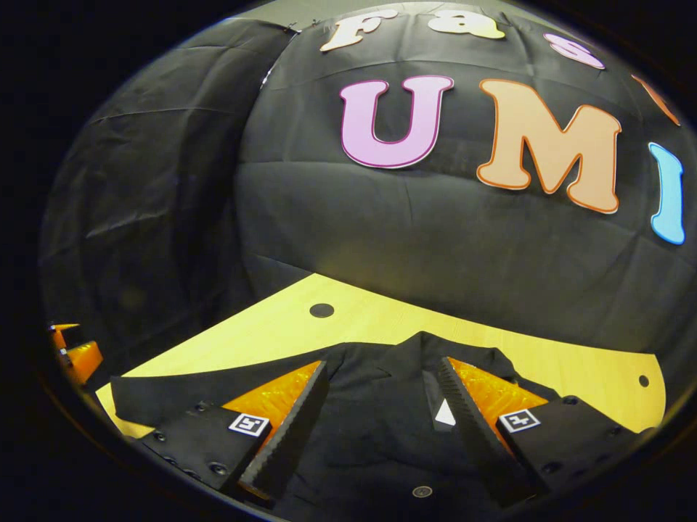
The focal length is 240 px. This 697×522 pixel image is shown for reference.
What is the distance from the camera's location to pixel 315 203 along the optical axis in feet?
2.220

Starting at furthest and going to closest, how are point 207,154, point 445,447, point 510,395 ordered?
1. point 207,154
2. point 445,447
3. point 510,395

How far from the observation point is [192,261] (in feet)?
2.565

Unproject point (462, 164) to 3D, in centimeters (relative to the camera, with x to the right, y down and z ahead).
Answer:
(23.7, -24.8, 44.3)

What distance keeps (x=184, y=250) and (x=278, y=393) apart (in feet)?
2.878

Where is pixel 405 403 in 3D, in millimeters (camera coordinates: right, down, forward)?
(75, 226, 274)

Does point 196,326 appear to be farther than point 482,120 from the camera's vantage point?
Yes

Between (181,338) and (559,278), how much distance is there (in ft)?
4.259

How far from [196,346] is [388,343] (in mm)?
386

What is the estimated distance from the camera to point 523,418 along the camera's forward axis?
5.1 centimetres

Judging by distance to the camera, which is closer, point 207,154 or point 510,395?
point 510,395

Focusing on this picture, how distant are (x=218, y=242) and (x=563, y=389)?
1173mm

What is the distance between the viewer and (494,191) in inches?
16.62

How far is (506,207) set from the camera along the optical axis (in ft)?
1.369

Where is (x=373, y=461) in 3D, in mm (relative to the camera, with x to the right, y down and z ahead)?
(18, 261, 179)

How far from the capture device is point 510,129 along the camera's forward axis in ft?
1.126

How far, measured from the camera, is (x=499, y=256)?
45.3 centimetres

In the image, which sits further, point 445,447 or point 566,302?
point 566,302

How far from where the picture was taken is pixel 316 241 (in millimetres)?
718

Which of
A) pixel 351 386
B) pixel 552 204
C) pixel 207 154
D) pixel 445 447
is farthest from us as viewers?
pixel 207 154

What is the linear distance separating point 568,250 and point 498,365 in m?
0.327

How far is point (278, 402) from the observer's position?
8.9 centimetres

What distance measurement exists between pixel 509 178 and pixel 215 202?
3.102ft
